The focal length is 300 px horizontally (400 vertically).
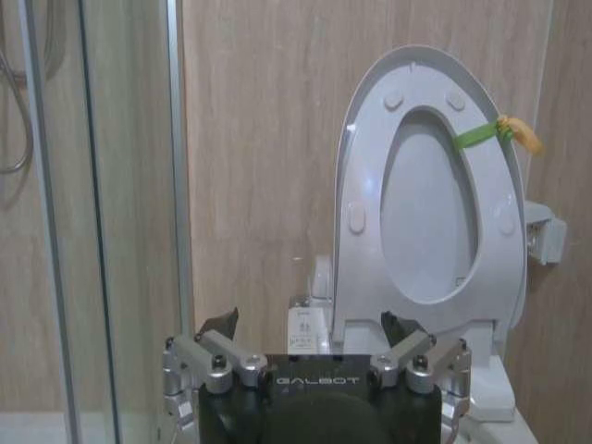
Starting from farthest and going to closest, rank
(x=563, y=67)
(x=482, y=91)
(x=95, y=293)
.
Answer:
(x=563, y=67) > (x=482, y=91) > (x=95, y=293)

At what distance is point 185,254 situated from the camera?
92.0 centimetres

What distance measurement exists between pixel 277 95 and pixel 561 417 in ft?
3.48

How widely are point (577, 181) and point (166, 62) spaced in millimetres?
1134

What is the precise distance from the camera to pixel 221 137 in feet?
2.93

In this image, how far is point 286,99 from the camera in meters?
0.88

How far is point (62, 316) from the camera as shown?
51.0 centimetres

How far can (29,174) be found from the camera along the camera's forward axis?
0.87 metres

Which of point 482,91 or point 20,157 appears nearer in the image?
point 482,91

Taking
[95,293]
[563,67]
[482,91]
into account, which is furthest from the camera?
[563,67]

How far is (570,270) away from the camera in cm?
81.2

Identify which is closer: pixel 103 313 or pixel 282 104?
pixel 103 313

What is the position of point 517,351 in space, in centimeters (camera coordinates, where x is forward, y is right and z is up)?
(99.1, 72.9, -31.6)

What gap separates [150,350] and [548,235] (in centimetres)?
112.5

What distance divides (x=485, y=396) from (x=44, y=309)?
121.7 centimetres

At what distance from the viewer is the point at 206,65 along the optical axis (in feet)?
2.83

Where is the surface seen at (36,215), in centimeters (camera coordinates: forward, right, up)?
(88.6, -78.4, 2.2)

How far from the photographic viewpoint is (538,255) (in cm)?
86.4

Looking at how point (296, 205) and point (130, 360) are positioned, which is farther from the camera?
point (296, 205)

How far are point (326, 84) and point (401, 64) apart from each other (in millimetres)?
280

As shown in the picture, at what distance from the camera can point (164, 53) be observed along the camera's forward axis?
807 mm

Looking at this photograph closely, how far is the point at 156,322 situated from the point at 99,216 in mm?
340

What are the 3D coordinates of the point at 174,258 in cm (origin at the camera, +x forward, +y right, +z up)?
(89.4, -37.5, -7.3)
